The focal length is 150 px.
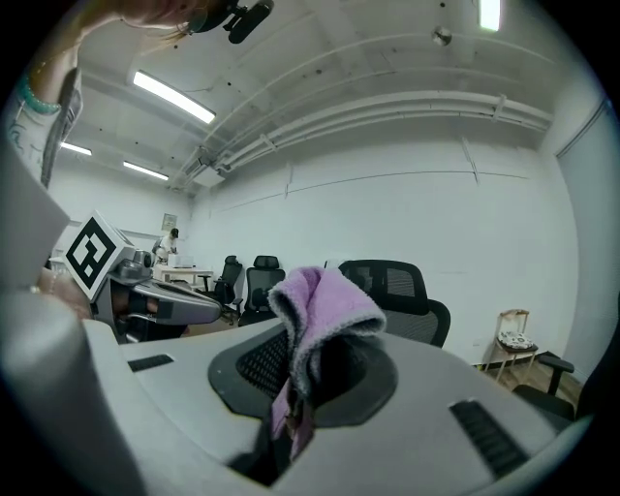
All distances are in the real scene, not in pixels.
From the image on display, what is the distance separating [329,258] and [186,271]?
2.540m

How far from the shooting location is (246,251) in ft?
7.771

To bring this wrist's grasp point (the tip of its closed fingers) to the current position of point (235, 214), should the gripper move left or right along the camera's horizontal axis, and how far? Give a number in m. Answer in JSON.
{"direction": "left", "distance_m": 1.459}

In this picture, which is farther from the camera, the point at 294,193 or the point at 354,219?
the point at 294,193

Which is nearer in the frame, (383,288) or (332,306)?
(332,306)

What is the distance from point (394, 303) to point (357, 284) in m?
0.149

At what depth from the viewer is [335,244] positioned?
65.53 inches

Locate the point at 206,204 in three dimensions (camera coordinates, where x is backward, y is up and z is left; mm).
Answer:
(-3488, 1130, 2851)

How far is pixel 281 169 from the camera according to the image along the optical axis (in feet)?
7.512

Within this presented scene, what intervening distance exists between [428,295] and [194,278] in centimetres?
420.7

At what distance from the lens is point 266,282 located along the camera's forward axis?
1871mm

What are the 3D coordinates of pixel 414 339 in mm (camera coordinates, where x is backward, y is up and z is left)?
(-377, -311, -344)

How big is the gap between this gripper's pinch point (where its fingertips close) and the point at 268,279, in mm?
1910

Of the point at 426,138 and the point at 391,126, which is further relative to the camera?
the point at 391,126

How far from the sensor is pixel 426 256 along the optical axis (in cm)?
120.2

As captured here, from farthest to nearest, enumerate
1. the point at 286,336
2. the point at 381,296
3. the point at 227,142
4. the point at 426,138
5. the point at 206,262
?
the point at 206,262, the point at 227,142, the point at 426,138, the point at 381,296, the point at 286,336

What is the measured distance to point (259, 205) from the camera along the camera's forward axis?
2391mm

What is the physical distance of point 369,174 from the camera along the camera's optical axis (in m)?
1.584

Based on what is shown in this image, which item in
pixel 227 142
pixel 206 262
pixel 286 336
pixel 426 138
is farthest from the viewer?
pixel 206 262

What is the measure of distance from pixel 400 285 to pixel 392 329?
0.161 m

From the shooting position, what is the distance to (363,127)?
5.550 feet

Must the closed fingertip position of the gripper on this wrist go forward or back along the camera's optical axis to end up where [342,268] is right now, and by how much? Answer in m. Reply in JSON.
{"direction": "forward", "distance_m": 0.443}

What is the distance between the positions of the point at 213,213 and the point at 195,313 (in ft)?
12.703

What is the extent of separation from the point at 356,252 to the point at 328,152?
1.481 m

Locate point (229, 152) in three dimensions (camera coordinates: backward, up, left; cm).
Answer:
(-226.4, 173.9, 151.1)

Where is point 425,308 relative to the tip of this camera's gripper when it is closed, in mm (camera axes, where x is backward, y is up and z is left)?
(-263, -144, -368)

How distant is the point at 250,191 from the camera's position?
8.486 feet
